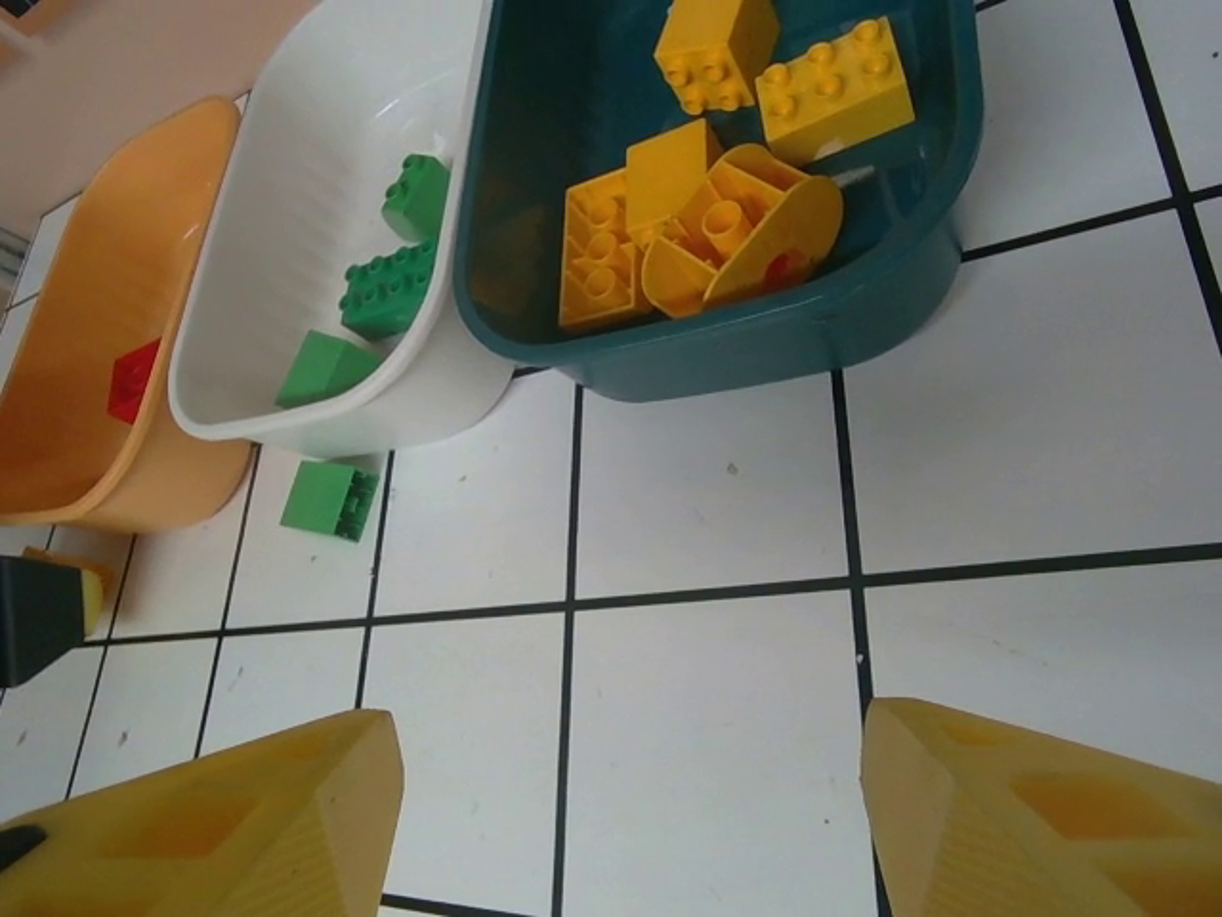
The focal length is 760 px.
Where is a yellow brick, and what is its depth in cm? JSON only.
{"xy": [837, 96], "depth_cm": 25.2}
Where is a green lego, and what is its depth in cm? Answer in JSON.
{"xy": [333, 495], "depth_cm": 32.9}
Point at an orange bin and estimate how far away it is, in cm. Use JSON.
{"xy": [79, 467], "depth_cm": 44.5}
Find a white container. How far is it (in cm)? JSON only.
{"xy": [371, 85], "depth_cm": 41.2}
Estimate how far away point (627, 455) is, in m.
0.277
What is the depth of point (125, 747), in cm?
37.0
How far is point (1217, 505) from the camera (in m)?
0.184
